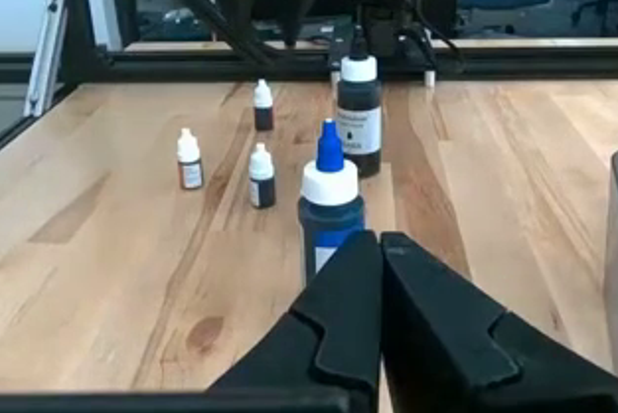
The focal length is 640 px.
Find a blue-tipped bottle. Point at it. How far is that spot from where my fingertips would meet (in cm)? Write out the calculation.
Where the fingertips would meet: pixel (382, 255), depth ~ 10.9 cm
Blue-tipped bottle: pixel (332, 204), depth ~ 31.4 cm
Ahead = object depth - fingertip depth = 31.4 - 10.9 = 20.5 cm
Right of the fingertips ~ -0.5 cm
Down from the fingertips ~ 1.0 cm
Distance = sqrt(ahead**2 + right**2 + down**2) = sqrt(20.5**2 + (-0.5)**2 + 1.0**2) = 20.5 cm
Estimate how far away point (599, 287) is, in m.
0.38
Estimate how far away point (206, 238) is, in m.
0.45
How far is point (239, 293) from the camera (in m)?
0.39
